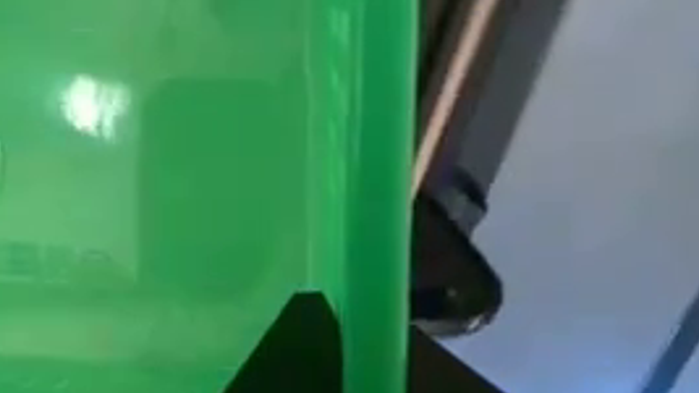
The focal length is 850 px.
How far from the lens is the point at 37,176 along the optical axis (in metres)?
0.205

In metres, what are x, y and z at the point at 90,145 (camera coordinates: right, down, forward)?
(-0.064, -0.013, 0.202)

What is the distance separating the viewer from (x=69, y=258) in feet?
0.686

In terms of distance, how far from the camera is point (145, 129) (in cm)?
20.0

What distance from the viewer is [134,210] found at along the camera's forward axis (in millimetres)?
205

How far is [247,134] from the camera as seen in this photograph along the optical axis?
0.198 metres

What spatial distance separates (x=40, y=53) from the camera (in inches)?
7.81

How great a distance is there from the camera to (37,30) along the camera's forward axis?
0.197m

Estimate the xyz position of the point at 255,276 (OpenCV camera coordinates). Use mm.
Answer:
(-23, 19, 205)

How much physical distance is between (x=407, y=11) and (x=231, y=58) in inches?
5.20

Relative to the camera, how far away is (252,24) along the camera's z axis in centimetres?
19.2

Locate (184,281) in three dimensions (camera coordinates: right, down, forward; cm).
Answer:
(-4.1, 2.1, 20.7)

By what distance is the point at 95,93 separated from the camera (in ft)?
0.653

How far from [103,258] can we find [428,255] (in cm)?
15.8

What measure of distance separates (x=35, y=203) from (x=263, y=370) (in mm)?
143
